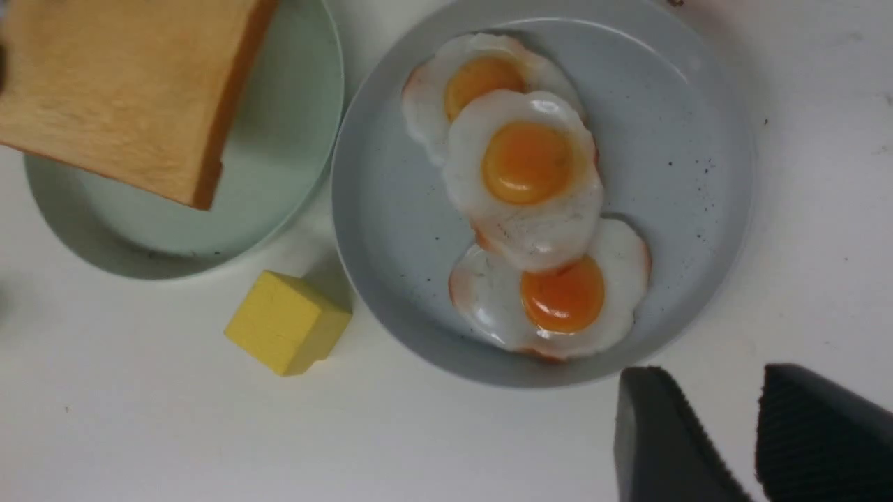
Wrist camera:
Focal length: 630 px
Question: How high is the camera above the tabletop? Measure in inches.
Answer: 11.5

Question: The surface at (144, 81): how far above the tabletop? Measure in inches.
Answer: 2.0

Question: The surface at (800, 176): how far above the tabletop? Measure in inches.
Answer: 0.0

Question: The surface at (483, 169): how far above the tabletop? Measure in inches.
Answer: 0.8

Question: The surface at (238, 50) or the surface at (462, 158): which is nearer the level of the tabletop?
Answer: surface at (462, 158)

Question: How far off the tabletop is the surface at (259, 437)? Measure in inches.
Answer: 0.0

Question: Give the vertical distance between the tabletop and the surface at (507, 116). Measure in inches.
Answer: 0.8

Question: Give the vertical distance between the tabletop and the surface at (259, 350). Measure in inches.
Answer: 1.4

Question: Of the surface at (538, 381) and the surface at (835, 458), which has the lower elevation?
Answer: surface at (538, 381)

